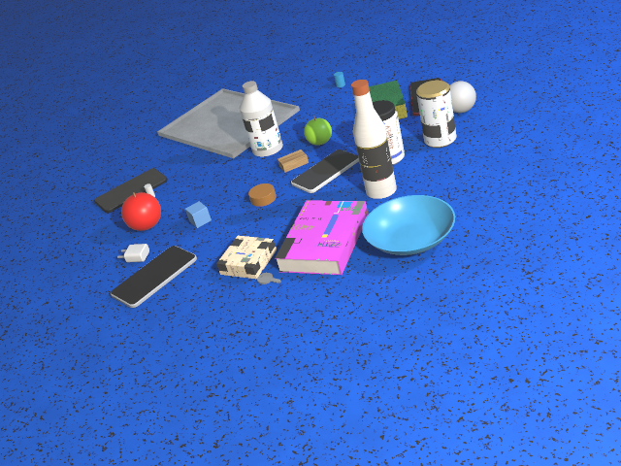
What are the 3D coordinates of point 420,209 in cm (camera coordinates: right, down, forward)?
(19.9, -4.3, 151.4)

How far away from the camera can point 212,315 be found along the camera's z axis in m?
1.432

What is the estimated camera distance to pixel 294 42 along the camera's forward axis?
2299 mm

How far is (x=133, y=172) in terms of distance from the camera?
6.244 ft

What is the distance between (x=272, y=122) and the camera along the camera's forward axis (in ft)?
5.896

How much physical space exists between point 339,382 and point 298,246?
0.318 m

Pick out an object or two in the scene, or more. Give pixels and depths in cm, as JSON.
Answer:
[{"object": "bottle", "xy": [372, 145], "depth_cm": 153.3}, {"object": "phone", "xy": [127, 187], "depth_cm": 183.5}]

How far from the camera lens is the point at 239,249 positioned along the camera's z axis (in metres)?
1.523

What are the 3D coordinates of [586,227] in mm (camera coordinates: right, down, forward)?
(461, -9, 1400)

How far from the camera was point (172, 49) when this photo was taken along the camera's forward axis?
96.50 inches

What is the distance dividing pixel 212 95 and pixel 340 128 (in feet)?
1.385

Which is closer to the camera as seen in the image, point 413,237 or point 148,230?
point 413,237

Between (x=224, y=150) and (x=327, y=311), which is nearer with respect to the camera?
(x=327, y=311)

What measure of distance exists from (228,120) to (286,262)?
637 millimetres

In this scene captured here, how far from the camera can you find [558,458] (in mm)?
1054

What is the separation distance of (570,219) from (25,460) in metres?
0.956

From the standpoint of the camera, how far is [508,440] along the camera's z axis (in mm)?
1092
